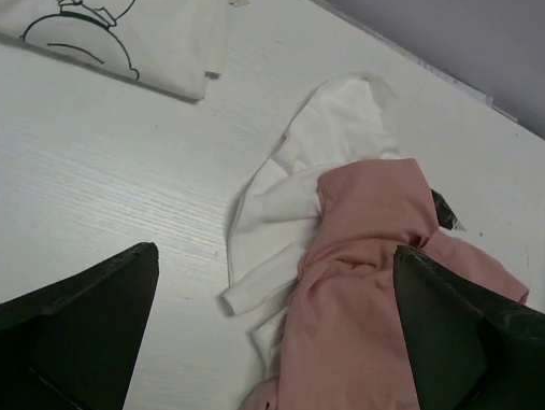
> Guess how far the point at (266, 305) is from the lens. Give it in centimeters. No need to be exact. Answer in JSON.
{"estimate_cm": 45}
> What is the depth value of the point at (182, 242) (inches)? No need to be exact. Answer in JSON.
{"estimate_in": 17}
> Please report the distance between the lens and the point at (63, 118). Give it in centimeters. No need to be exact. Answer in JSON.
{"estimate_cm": 40}
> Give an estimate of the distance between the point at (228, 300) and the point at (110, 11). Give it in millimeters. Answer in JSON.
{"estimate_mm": 295}
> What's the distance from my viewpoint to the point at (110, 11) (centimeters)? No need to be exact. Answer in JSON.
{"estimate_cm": 39}
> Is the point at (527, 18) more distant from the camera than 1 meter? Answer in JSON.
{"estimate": false}
